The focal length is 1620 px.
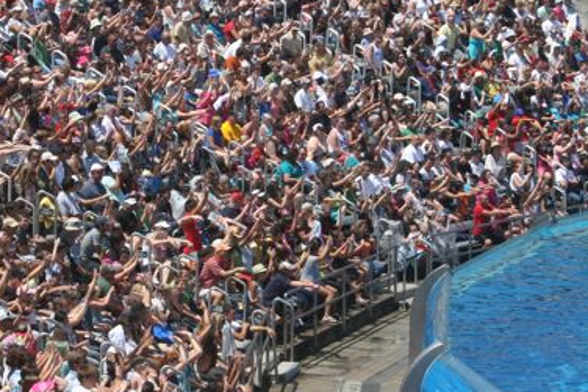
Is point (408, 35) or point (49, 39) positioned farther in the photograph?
point (408, 35)

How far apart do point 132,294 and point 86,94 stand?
4272 mm

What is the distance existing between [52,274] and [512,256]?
7474mm

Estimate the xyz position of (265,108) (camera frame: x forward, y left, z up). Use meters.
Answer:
(18.72, 0.33, 1.01)

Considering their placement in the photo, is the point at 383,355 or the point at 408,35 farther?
the point at 408,35

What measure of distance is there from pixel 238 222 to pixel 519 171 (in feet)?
20.3

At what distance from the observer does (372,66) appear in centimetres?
2136

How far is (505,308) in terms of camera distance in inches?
662

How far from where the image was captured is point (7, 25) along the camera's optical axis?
17465mm

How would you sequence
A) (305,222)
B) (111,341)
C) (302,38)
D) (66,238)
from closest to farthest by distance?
(111,341) → (66,238) → (305,222) → (302,38)

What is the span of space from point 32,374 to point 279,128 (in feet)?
29.0

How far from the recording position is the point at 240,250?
599 inches

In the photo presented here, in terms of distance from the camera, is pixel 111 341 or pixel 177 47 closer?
pixel 111 341

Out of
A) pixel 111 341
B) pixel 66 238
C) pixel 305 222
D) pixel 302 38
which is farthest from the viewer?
pixel 302 38

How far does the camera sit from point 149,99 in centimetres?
1721

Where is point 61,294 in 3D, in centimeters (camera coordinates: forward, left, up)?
(1217, 175, -75)

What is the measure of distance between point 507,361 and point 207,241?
9.87 ft

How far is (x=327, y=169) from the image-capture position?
17747mm

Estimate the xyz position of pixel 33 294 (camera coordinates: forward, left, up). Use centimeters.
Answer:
(1177, 190, -72)

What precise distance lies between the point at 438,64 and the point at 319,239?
21.1ft

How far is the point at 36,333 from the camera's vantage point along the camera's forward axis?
11.3 m

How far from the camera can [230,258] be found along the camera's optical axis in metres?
15.0

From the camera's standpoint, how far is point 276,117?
18.5 meters
